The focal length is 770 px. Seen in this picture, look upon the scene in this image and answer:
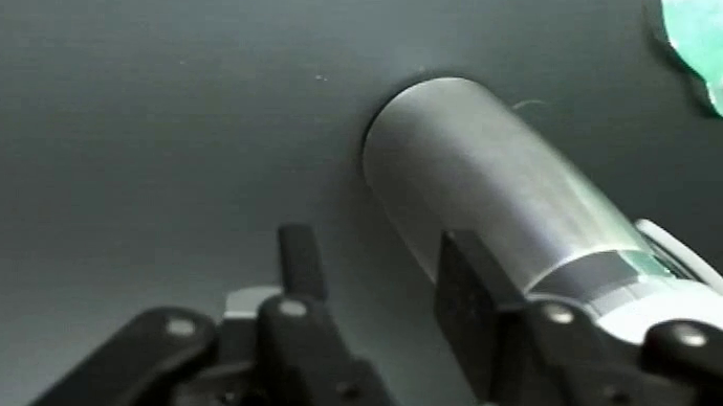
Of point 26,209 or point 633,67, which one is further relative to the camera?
point 633,67

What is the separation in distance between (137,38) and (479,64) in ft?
0.680

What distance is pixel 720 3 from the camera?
0.488 m

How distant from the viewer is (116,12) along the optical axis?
0.412 meters

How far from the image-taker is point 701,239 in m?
0.598

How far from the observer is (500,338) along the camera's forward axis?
140 millimetres

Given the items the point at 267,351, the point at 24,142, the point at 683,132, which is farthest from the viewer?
the point at 683,132

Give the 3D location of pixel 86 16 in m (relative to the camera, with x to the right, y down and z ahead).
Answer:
(-0.152, -0.104, 0.409)

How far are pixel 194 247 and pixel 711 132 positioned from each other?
0.353 meters

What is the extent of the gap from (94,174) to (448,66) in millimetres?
226

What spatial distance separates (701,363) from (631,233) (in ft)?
0.716

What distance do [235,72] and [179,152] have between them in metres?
0.060

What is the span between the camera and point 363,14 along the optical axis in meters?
0.451

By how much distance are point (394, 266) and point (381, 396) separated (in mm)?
443

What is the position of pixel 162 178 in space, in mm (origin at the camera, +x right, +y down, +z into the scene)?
(-123, -15, 465)

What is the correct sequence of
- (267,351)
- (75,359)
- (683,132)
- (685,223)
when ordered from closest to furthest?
(267,351)
(75,359)
(683,132)
(685,223)

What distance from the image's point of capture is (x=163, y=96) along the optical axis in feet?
1.449

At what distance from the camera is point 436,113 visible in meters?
0.441

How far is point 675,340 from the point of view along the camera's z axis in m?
0.127

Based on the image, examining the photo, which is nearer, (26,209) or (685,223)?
(26,209)

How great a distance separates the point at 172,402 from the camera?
10.7cm

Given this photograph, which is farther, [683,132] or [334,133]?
[683,132]

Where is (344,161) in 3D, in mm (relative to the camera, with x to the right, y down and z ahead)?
(-12, -26, 493)
